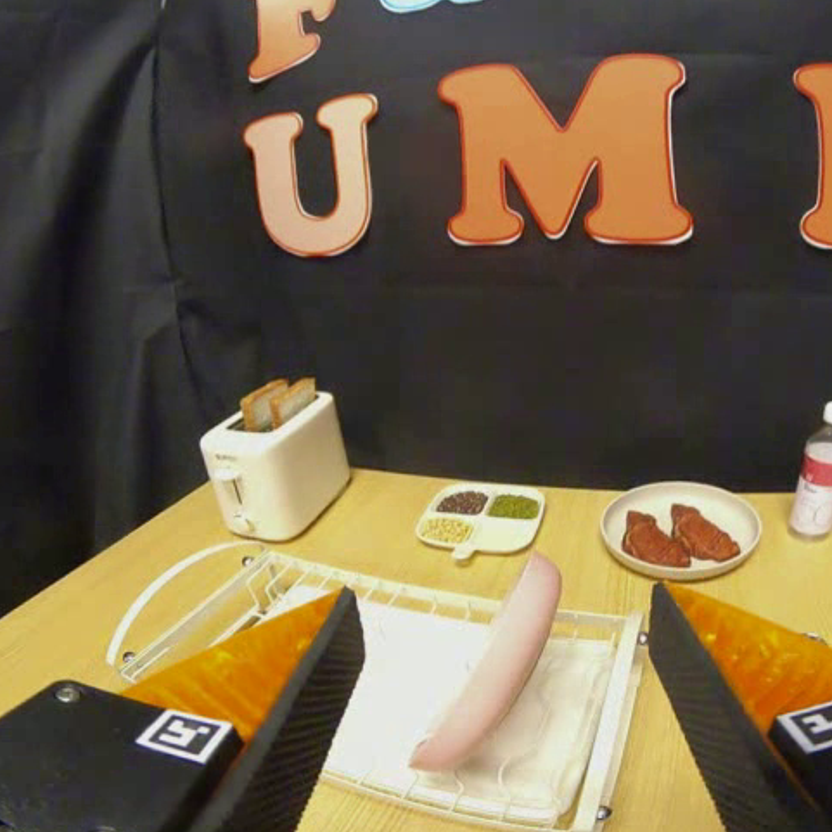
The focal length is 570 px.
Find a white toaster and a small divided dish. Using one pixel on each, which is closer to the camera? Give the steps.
White toaster: at (275, 471), depth ≈ 60.8 cm
Small divided dish: at (483, 518), depth ≈ 68.2 cm
Comparison: 60.8 < 68.2
Closer: white toaster
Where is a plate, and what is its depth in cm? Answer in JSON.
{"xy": [682, 563], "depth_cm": 55.1}
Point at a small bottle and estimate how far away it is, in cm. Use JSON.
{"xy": [822, 469], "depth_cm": 54.6}
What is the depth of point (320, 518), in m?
0.70
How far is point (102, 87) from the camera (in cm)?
74.6
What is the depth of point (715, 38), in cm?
57.8
